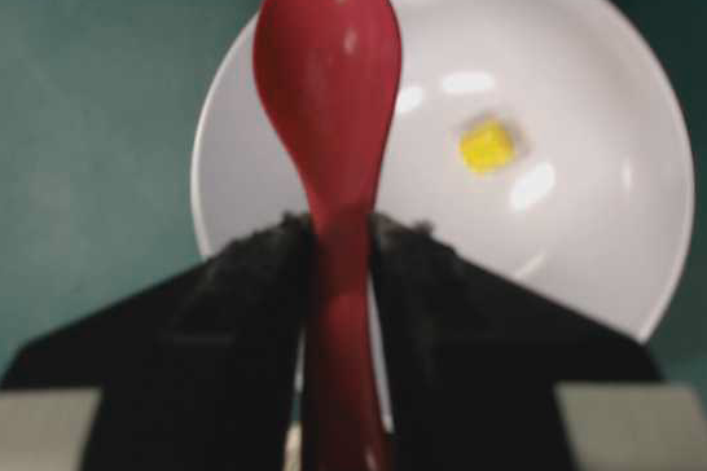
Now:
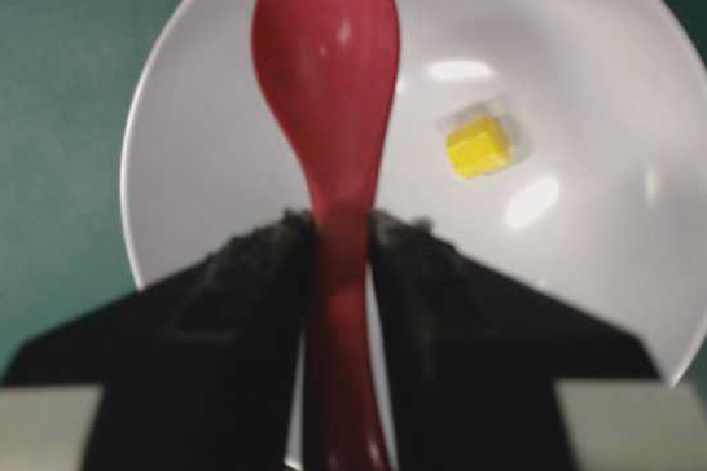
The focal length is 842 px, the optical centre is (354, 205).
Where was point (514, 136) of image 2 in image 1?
[517, 139]
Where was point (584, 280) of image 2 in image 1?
[575, 258]
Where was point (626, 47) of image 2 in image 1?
[601, 63]
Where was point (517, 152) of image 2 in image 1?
[519, 151]
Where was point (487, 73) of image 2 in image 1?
[493, 85]
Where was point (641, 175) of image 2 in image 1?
[619, 169]
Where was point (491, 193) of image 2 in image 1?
[498, 187]
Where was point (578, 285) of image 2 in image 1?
[570, 262]
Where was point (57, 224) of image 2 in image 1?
[131, 219]
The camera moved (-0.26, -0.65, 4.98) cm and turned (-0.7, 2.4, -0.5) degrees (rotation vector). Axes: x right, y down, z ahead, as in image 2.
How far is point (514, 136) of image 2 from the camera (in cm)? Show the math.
Same point in image 1: (517, 139)
Lens distortion: small
Corrected for the turn = (517, 139) rotated by (0.7, -2.4, 0.5) degrees = (481, 130)
Parallax in x = 481 − 514 = -33 px
Pixels from centre = 481 − 354 = 127 px
Depth = (focal length × move right − pixels from centre × move ahead) / parallax = (842 × (-0.26) − 127 × 4.98) / (-33) = (-218.92 − 632.46) / (-33) = -851.38 / (-33) = 25.8 cm
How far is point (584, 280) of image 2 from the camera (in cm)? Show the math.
Same point in image 1: (575, 258)
Lens distortion: small
Corrected for the turn = (575, 258) rotated by (0.7, -2.4, 0.5) degrees = (537, 249)
Parallax in x = 537 − 584 = -47 px
Pixels from centre = 537 − 354 = 183 px
Depth = (focal length × move right − pixels from centre × move ahead) / parallax = (842 × (-0.26) − 183 × 4.98) / (-47) = (-218.92 − 911.34) / (-47) = -1130.26 / (-47) = 24.0 cm
